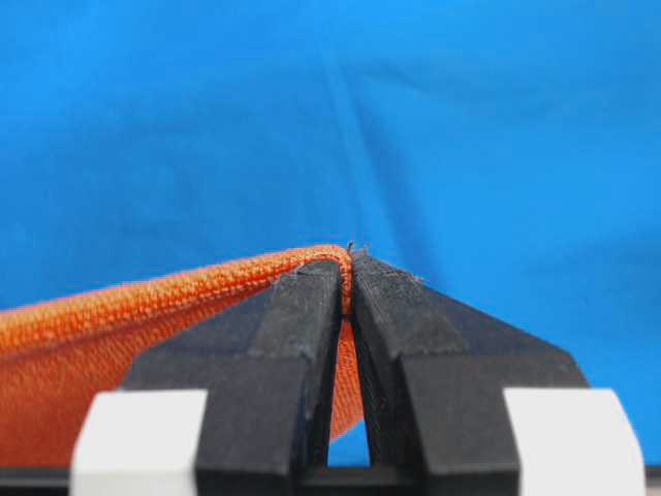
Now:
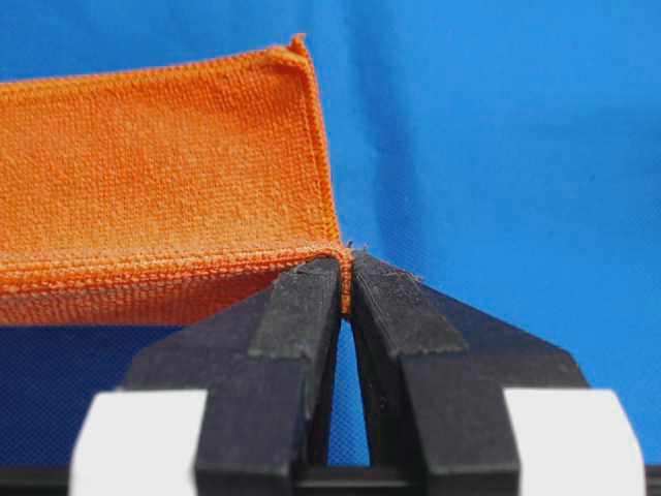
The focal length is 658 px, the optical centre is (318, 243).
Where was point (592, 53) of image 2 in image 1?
[567, 194]
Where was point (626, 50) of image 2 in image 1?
[592, 186]
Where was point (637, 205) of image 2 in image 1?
[622, 302]
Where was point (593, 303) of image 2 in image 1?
[601, 382]
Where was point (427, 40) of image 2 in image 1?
[443, 211]
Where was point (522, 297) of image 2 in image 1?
hidden
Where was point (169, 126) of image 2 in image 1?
hidden
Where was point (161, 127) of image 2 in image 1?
hidden
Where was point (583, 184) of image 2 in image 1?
[577, 294]
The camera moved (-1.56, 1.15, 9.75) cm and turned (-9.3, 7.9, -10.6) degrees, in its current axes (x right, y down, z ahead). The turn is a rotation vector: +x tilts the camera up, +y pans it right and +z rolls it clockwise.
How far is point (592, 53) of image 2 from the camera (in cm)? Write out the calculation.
Same point in image 1: (567, 194)
Lens distortion: small
Without the rotation = (567, 194) rotated by (9.3, -7.9, 10.6) degrees = (486, 127)
Shift in x = 486 - 592 = -106 px
Pixels from centre = 486 - 318 = 168 px
Depth = (focal length * move right - pixels from centre * move ahead) / shift = (658 * (-1.56) - 168 * 9.75) / (-106) = (-1026.48 - 1638) / (-106) = -2664.48 / (-106) = 25.1 cm
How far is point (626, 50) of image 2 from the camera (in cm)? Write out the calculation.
Same point in image 1: (592, 186)
Lens distortion: small
Without the rotation = (592, 186) rotated by (9.3, -7.9, 10.6) degrees = (511, 124)
Shift in x = 511 - 626 = -115 px
Pixels from centre = 511 - 318 = 193 px
Depth = (focal length * move right - pixels from centre * move ahead) / shift = (658 * (-1.56) - 193 * 9.75) / (-115) = (-1026.48 - 1881.75) / (-115) = -2908.23 / (-115) = 25.3 cm
